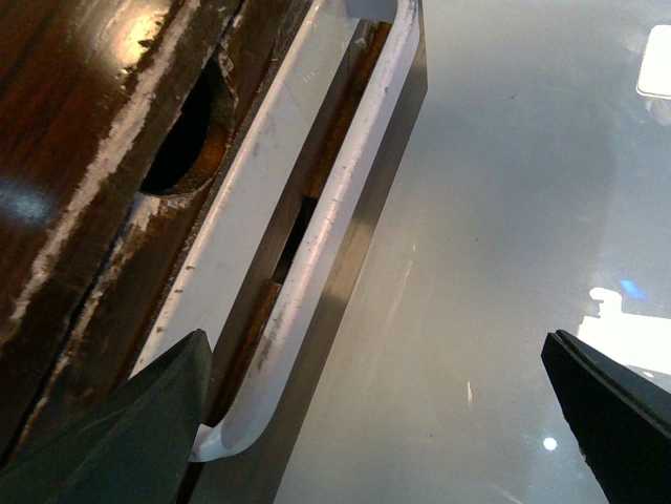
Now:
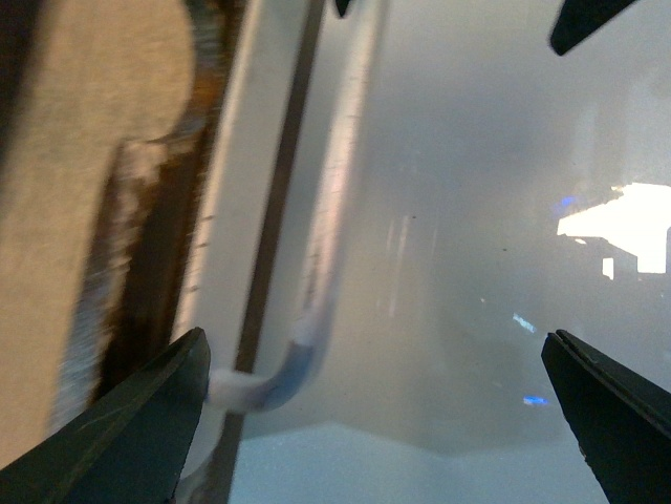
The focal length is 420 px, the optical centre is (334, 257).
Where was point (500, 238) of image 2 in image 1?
hidden
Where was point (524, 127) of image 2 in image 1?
out of view
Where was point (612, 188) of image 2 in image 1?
out of view
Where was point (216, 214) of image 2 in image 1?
moved
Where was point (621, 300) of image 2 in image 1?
out of view
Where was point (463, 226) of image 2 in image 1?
hidden
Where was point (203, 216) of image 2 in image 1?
moved
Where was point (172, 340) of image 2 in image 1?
on the gripper
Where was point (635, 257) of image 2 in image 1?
out of view
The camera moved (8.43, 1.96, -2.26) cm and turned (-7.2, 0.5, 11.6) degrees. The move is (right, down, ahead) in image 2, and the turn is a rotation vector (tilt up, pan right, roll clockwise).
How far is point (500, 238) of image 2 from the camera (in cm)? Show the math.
In image 1: hidden, so can't triangulate
Depth ~ 25.9 cm
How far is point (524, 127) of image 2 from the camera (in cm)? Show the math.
In image 1: out of view, so can't triangulate
Depth ~ 26.6 cm
